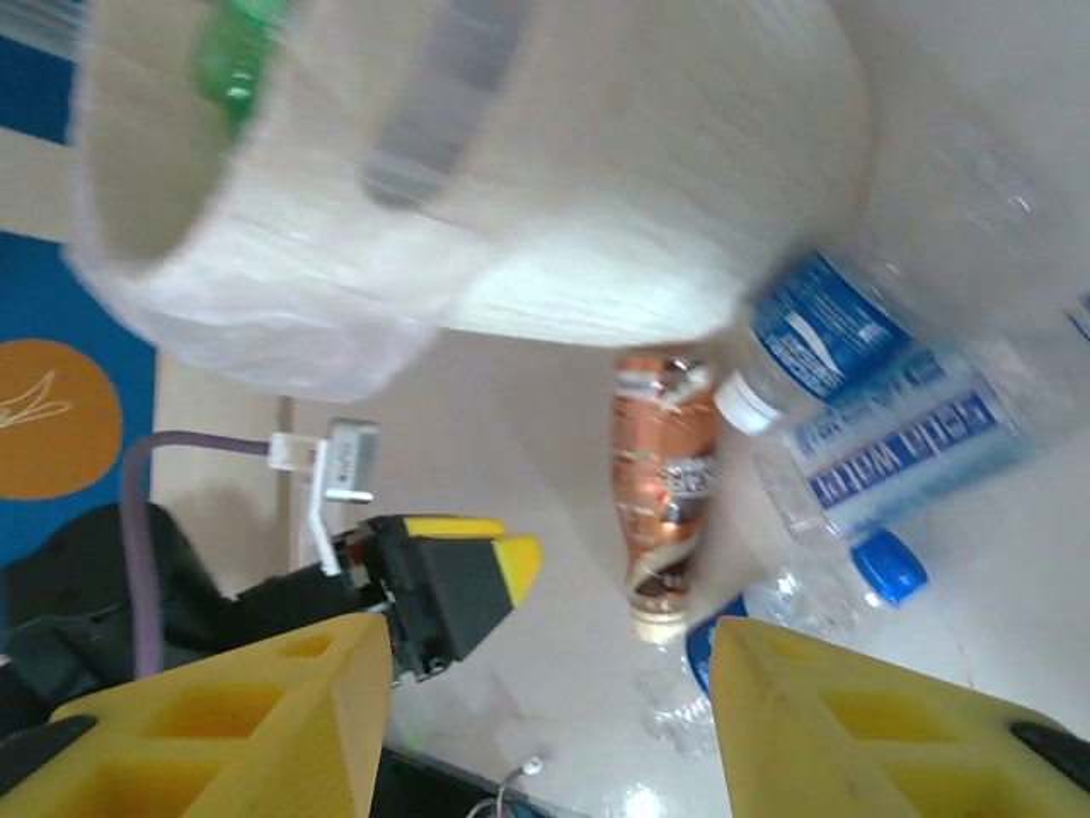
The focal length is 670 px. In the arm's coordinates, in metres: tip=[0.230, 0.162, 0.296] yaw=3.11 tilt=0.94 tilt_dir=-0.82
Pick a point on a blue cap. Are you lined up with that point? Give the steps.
Blue cap: pixel (891, 570)
Going straight down, the gripper lands at: (989, 551)
Error right in the image: about -0.031 m
Error up in the image: about -0.008 m
Image right, in the arm's axes = (cos(yaw), sin(yaw)) = (cos(3.11), sin(3.11)) = (-1.000, 0.032)
Image up, in the arm's axes = (-sin(yaw), cos(yaw)) = (-0.032, -1.000)
Move = error right * image right + error up * image up = -0.031 * (-1.000, 0.032) + (-0.008) * (-0.032, -1.000) = (0.031, 0.007) m
Target = tip + move = (0.230, 0.162) + (0.031, 0.007) = (0.261, 0.169) m
Distance to move = sqrt(0.031^2 + 0.007^2) = 0.032 m
Lined up (within 0.02 m)? 0.032 >= 0.02, so no
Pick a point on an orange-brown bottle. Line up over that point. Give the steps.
Orange-brown bottle: pixel (665, 399)
Going straight down, the gripper lands at: (989, 551)
Error right in the image: about -0.130 m
Error up in the image: about 0.075 m
Image right, in the arm's axes = (cos(yaw), sin(yaw)) = (cos(3.11), sin(3.11)) = (-1.000, 0.032)
Image up, in the arm's axes = (-sin(yaw), cos(yaw)) = (-0.032, -1.000)
Move = error right * image right + error up * image up = -0.130 * (-1.000, 0.032) + 0.075 * (-0.032, -1.000) = (0.128, -0.079) m
Target = tip + move = (0.230, 0.162) + (0.128, -0.079) = (0.358, 0.083) m
Distance to move = sqrt(0.128^2 + (-0.079)^2) = 0.150 m
Lined up already (within 0.02 m)? 0.150 >= 0.02, so no
